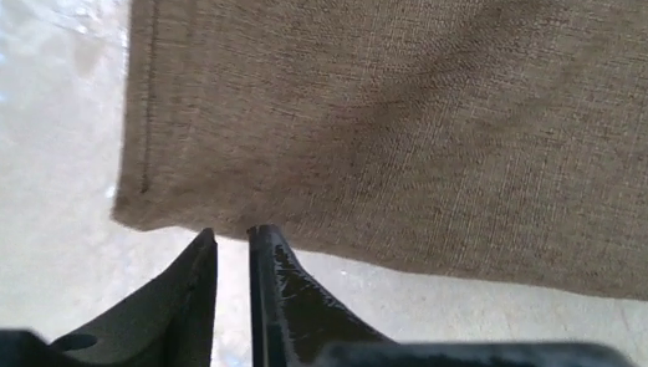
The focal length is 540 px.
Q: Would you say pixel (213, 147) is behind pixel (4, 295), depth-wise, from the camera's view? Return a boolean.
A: false
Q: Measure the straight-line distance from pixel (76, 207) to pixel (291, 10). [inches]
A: 4.4
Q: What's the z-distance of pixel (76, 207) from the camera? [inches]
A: 7.9
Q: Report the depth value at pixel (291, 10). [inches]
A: 6.6
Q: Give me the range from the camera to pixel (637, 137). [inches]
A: 7.1
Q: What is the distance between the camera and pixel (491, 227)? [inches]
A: 7.6
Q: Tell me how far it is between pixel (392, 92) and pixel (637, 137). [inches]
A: 3.1
